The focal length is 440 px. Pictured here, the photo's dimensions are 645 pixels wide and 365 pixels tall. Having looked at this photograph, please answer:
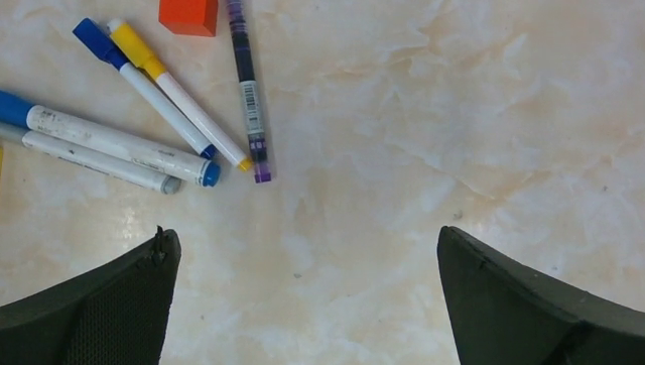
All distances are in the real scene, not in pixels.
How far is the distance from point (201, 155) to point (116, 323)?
0.163 meters

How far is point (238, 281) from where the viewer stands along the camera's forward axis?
26.2cm

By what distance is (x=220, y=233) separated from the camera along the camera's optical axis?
0.259 metres

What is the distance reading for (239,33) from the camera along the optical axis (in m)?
0.243

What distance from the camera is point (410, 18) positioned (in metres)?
0.251

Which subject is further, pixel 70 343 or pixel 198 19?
pixel 198 19

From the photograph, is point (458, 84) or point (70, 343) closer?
point (70, 343)

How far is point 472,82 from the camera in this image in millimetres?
253

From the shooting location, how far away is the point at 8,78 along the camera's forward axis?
0.254 metres

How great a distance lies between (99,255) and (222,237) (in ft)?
0.252

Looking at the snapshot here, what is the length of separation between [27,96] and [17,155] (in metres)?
0.037

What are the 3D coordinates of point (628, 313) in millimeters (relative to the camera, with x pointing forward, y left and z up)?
(81, -56, -24)

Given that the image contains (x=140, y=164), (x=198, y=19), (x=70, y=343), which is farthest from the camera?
(x=140, y=164)

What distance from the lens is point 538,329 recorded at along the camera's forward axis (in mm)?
86

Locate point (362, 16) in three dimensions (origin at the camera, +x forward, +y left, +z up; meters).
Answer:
(0.251, -0.023, 0.096)

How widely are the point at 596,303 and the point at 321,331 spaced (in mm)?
196

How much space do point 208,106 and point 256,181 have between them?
0.053m

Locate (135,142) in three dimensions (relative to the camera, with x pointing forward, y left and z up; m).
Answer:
(0.243, 0.106, 0.023)

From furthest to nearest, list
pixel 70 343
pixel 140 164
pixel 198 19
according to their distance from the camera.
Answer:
pixel 140 164
pixel 198 19
pixel 70 343

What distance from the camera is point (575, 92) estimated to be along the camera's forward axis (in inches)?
9.97

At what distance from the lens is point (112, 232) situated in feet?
0.852

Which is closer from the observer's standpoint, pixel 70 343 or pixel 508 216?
pixel 70 343

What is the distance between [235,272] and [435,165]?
13.5cm
